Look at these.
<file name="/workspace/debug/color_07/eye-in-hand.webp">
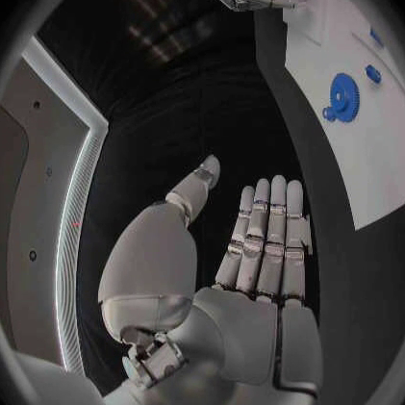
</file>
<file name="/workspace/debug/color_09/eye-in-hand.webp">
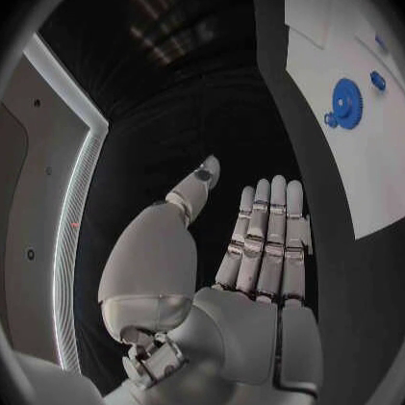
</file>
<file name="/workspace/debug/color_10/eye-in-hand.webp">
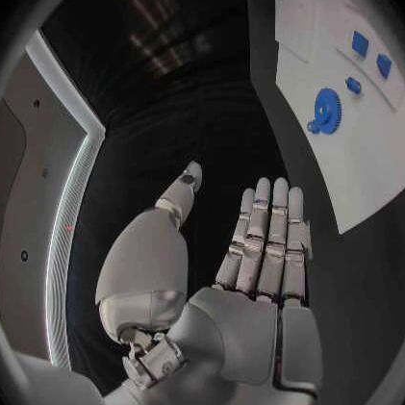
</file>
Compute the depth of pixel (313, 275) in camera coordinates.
8.7 in
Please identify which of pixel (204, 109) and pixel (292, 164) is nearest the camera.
pixel (292, 164)
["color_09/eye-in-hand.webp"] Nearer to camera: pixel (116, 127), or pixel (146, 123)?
pixel (146, 123)
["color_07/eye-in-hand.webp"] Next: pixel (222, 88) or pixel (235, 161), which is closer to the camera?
pixel (235, 161)
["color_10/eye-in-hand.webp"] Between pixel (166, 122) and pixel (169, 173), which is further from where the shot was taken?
pixel (166, 122)
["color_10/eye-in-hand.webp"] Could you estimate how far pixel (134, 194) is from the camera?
36.7 in
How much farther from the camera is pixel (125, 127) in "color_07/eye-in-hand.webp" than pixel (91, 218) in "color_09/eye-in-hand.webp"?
7.1 in
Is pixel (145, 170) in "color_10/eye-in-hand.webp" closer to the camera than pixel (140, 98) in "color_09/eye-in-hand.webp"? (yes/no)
yes
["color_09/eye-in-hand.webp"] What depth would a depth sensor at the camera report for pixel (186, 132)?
36.3 in
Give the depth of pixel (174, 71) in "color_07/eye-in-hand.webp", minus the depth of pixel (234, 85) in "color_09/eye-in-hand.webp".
8.4 in
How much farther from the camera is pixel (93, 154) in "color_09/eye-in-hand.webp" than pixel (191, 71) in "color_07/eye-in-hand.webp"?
7.1 in
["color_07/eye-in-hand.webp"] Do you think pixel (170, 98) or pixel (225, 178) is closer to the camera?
pixel (225, 178)
